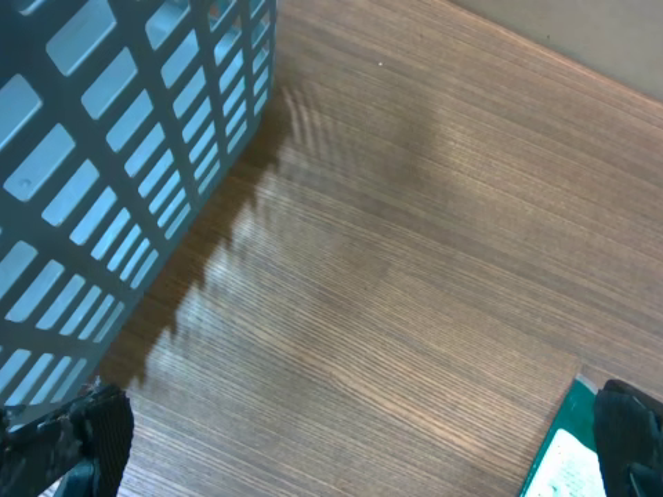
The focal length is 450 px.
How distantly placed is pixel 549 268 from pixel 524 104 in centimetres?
16.2

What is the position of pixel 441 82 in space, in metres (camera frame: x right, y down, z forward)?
(0.103, -0.155, 0.411)

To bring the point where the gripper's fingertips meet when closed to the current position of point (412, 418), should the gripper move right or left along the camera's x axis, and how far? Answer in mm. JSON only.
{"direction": "right", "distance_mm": 50}

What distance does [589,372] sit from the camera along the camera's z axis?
32.2cm

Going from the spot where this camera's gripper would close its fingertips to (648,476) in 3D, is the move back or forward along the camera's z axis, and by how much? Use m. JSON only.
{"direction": "back", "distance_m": 0.024}

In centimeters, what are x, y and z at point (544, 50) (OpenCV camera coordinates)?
(21.4, -19.9, 43.2)

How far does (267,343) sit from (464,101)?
0.276 m

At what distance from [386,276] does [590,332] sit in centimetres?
16.6

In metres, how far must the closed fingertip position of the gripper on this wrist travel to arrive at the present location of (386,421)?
0.229

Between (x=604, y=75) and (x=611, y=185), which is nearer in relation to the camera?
(x=611, y=185)

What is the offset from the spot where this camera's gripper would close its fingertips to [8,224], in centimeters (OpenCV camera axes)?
(-11.2, -4.2, 5.9)

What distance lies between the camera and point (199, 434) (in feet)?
0.979

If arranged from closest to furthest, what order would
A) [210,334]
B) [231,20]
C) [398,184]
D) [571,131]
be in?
[231,20]
[210,334]
[398,184]
[571,131]

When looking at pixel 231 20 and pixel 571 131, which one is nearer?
pixel 231 20

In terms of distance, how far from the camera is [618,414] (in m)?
0.080

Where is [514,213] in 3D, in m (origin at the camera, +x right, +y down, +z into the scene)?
(0.154, -0.030, 0.366)

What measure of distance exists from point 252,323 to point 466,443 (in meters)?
0.171

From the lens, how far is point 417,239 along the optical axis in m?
0.354

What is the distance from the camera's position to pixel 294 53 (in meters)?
0.414

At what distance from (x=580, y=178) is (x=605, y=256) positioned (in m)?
0.073

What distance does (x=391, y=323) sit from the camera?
0.329 meters

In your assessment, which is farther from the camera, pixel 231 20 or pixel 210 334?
pixel 210 334

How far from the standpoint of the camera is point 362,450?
11.74 inches

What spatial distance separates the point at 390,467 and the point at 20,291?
235mm

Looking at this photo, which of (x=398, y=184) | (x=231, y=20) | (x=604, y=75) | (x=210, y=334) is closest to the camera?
(x=231, y=20)

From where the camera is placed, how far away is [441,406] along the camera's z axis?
12.20 inches

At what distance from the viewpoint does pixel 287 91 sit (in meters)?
0.398
